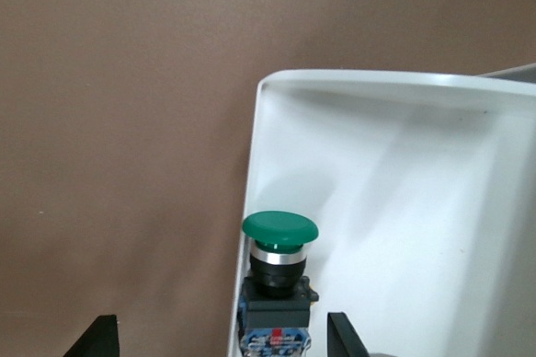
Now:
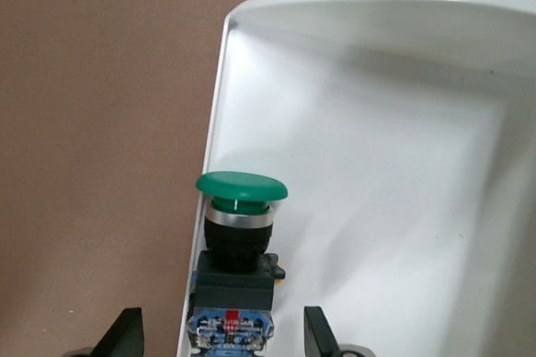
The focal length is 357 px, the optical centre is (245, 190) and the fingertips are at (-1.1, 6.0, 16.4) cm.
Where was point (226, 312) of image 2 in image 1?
[272, 331]
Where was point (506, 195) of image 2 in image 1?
[500, 215]
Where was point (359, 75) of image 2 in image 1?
[371, 123]
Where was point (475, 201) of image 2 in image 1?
[474, 222]
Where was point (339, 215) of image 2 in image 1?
[357, 237]
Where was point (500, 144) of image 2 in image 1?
[492, 172]
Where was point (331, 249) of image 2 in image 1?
[353, 268]
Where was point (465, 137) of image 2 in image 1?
[462, 167]
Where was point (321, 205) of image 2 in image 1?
[342, 229]
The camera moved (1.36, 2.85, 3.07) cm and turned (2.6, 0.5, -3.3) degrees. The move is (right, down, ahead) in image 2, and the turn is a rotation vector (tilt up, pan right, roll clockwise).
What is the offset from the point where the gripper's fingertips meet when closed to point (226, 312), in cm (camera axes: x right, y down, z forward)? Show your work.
Match in image 1: (272, 331)
Lens distortion: small
With the camera's turn undone = (272, 331) rotated by (-2.6, -0.5, 3.3) degrees = (261, 351)
Parallax in y = 351 − 312 = 39 px
Pixels from centre = 351 − 190 = 161 px
Depth = (focal length × move down − pixels from centre × move ahead) / parallax = (357 × 2.85 − 161 × 3.07) / 39 = (1017.45 − 494.27) / 39 = 523.18 / 39 = 13.4 cm
Right of the camera = (x − centre x) × depth / focal length = (226 − 245) × 13.4 / 357 = -0.7 cm
Down from the camera = (y − centre y) × depth / focal length = (312 − 190) × 13.4 / 357 = 4.6 cm
Offset = (right, down, depth) − fingertips = (-0.7, 4.6, 13.4) − (-1.1, 6.0, 16.4) = (0.4, -1.4, -3.0) cm
Between the fingers? maybe
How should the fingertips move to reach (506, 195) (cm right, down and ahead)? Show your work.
Match in image 1: (500, 215)
Lens distortion: small
With the camera's turn undone = (500, 215) rotated by (-2.6, -0.5, 3.3) degrees = (494, 246)
Parallax in y = 246 − 195 = 51 px
Pixels from centre = 246 − 190 = 56 px
Depth = (focal length × move down − pixels from centre × move ahead) / parallax = (357 × 2.85 − 56 × 3.07) / 51 = (1017.45 − 171.92) / 51 = 845.53 / 51 = 16.6 cm
Right of the camera ≈ 12.3 cm
Down from the camera ≈ 0.3 cm
Offset = (right, down, depth) − fingertips = (12.3, 0.3, 16.6) − (-1.1, 6.0, 16.4) = (13.4, -5.7, 0.2) cm
Between the fingers? no
